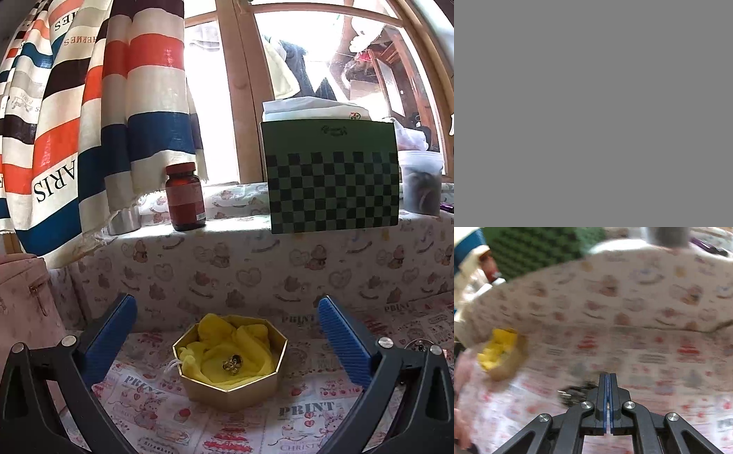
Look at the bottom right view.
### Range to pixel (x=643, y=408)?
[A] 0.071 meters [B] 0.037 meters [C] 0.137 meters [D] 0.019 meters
A

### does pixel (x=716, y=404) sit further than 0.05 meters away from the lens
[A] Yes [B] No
A

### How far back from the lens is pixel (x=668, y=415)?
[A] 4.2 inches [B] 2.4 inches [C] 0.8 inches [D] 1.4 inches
B

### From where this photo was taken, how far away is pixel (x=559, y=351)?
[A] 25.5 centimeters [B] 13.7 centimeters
A

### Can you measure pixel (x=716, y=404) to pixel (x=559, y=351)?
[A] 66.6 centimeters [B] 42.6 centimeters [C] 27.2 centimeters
C

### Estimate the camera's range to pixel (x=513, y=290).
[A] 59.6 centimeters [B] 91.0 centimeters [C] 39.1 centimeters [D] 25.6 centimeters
D

